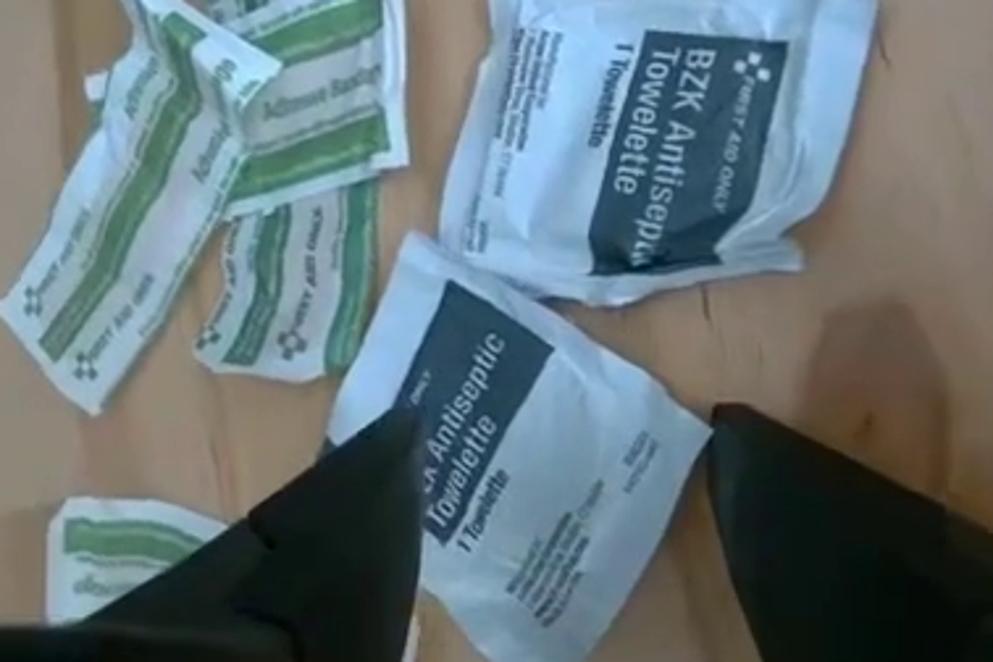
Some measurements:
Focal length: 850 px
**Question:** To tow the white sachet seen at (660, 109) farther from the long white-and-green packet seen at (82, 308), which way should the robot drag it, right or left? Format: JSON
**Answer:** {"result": "right"}

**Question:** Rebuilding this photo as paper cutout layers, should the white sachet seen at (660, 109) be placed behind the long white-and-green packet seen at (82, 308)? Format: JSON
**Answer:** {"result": "no"}

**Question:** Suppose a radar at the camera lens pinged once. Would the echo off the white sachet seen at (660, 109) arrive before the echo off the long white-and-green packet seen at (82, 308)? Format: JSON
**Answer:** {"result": "yes"}

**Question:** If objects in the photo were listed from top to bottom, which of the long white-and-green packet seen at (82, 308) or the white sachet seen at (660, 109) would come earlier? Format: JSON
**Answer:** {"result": "the white sachet"}

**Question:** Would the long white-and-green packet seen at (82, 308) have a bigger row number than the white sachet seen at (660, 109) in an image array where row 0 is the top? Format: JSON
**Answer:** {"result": "yes"}

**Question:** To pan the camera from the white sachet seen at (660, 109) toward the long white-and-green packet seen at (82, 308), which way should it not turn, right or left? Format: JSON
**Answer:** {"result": "right"}

